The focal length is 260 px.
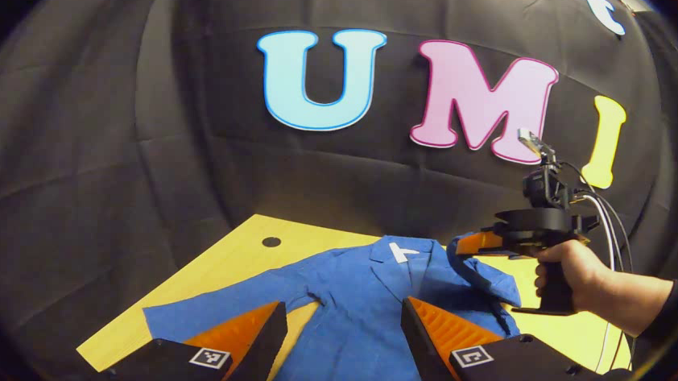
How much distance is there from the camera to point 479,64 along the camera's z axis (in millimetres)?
458

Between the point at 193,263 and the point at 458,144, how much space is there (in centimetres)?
73.7

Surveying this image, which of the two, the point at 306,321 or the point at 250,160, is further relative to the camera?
the point at 250,160

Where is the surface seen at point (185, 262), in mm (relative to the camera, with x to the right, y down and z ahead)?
(-608, 319, 853)

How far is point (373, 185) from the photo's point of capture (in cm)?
66.9

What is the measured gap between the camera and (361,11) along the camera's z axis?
47.7cm

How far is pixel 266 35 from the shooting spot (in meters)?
0.55

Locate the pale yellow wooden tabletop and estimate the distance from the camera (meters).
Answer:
(213, 276), 0.523 meters

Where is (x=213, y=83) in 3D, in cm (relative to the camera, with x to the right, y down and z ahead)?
(-37.6, -36.7, 64.7)

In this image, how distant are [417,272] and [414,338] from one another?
520 mm

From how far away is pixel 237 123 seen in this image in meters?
0.69

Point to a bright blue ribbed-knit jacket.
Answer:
(351, 365)

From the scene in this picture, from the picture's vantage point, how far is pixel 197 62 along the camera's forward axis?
2.048ft

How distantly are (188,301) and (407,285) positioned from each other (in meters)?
0.48

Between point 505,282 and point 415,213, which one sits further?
point 415,213

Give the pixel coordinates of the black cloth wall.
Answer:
(93, 140)

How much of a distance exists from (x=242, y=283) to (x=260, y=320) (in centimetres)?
44.6

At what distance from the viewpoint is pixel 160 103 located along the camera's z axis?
0.67m

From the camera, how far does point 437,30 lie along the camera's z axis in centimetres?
45.4

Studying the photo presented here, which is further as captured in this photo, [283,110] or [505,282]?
[283,110]
